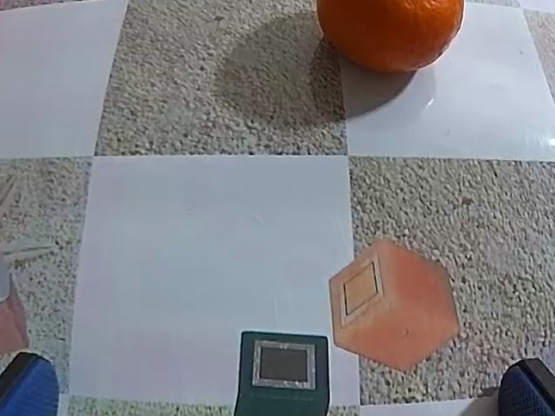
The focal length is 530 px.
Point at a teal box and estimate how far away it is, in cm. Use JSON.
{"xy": [286, 381], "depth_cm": 11.2}
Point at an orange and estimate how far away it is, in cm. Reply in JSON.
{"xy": [391, 1], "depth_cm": 12.1}
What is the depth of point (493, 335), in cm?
11.6
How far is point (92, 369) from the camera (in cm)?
11.2
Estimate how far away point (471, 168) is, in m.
0.135
